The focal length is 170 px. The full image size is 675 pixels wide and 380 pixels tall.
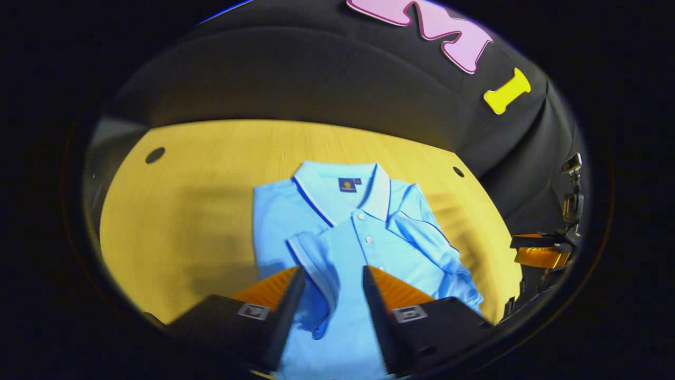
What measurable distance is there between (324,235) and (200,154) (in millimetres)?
287

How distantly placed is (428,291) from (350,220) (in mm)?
170

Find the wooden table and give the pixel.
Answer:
(179, 211)

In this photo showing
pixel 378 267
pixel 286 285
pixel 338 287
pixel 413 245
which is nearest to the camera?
pixel 286 285

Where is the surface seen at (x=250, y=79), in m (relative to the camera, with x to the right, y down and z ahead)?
(-0.158, -0.237, 0.208)

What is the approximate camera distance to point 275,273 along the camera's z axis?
0.509ft

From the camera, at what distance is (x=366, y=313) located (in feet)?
0.476

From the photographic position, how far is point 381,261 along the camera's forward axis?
7.82 inches

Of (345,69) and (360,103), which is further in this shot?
(360,103)

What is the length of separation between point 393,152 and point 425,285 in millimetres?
350

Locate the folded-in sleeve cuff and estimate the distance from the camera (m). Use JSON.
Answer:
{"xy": [311, 259], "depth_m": 0.174}

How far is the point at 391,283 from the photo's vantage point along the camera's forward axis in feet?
0.344

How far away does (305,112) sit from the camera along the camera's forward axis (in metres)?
0.317

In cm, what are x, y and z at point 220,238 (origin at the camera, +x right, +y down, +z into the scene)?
(-14.5, 6.3, 16.5)

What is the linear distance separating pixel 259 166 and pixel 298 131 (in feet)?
0.483

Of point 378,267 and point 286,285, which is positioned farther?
point 378,267

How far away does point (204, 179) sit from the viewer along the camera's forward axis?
21.0 cm

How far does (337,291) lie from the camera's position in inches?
6.22

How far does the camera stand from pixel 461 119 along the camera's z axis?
0.367 metres

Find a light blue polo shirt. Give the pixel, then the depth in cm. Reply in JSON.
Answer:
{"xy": [364, 237], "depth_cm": 21.7}
